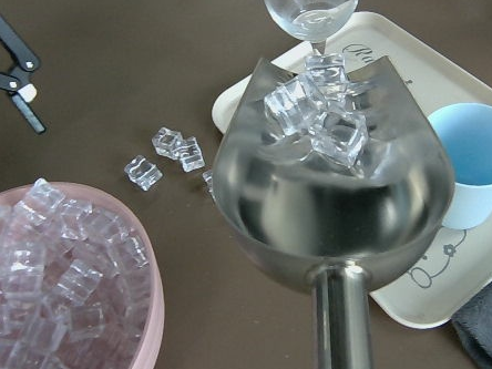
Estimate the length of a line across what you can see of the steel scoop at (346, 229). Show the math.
Real span ≈ 6.7 cm
Edge pixels: (262, 270), (453, 178)
Span in pixels = √((453 - 262)² + (270 - 178)²) = 212 px
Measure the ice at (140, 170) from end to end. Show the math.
Real span ≈ 3.0 cm
Edge pixels: (131, 161), (153, 183)
Span in pixels = √((153 - 131)² + (183 - 161)²) = 31 px
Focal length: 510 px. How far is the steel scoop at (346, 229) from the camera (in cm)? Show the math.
Depth = focal length · real span / span in pixels = 510 · 6.7 / 212 = 16.1 cm
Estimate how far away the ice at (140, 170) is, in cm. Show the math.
Depth = focal length · real span / span in pixels = 510 · 3.0 / 31 = 49.4 cm
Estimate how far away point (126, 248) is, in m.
0.371
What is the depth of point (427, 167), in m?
0.166
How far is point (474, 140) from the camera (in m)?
0.402
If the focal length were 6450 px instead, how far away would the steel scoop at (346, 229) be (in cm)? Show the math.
Depth = focal length · real span / span in pixels = 6450 · 6.7 / 212 = 203.8 cm
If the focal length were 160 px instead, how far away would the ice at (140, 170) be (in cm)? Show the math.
Depth = focal length · real span / span in pixels = 160 · 3.0 / 31 = 15.5 cm
